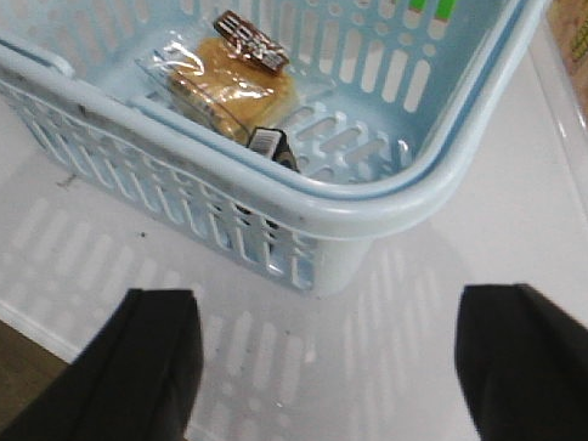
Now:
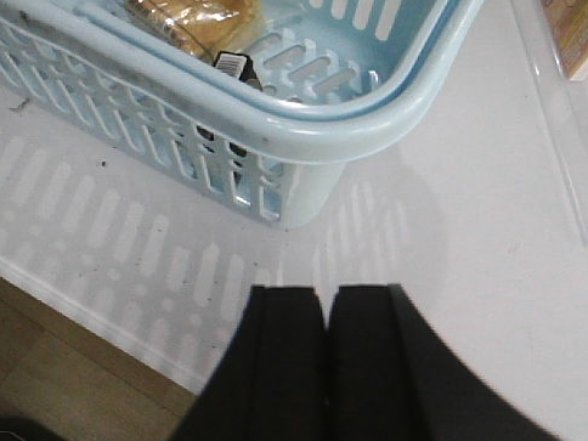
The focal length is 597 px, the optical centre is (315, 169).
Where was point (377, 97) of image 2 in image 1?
[408, 175]
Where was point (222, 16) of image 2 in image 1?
[259, 94]
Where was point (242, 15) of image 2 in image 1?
[277, 92]
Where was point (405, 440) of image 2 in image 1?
on the gripper
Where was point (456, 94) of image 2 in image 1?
[484, 161]
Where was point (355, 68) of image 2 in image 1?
[384, 138]
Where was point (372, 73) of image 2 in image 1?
[401, 143]
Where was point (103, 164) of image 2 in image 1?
[143, 235]
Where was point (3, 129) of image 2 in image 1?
[50, 202]
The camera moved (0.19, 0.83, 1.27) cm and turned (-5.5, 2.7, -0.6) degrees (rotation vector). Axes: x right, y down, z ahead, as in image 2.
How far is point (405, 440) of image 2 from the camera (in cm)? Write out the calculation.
In image 1: it moves with the camera, so can't triangulate
Depth ≈ 7.4 cm
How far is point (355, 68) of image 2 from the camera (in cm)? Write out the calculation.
In image 1: (384, 138)
Lens distortion: small
Without the rotation = (384, 138) rotated by (5.5, -2.7, 0.6) degrees = (357, 81)
Shift in y = 81 - 68 = 13 px
Pixels from centre = 81 - 169 = -88 px
Depth = (focal length × move down - pixels from centre × move ahead) / shift = (597 × 0.83 - (-88) × 1.27) / 13 = (495.51 - (-111.76)) / 13 = 607.27 / 13 = 46.7 cm
